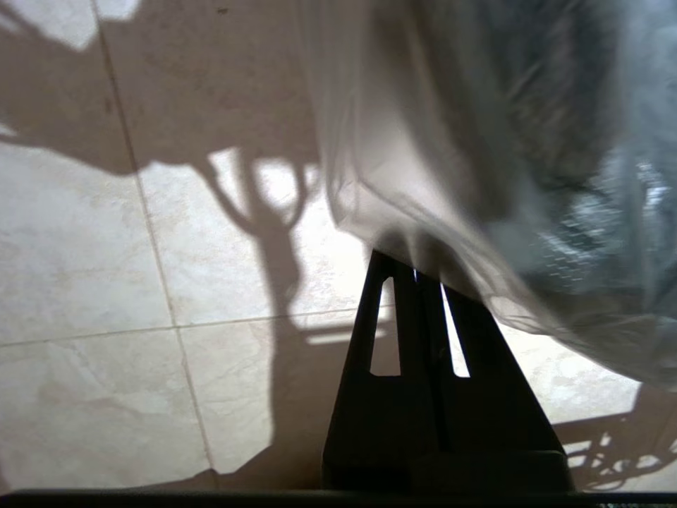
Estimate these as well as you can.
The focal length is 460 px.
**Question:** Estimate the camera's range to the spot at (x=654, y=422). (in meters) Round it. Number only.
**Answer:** 0.60

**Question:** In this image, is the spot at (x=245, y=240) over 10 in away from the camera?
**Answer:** Yep

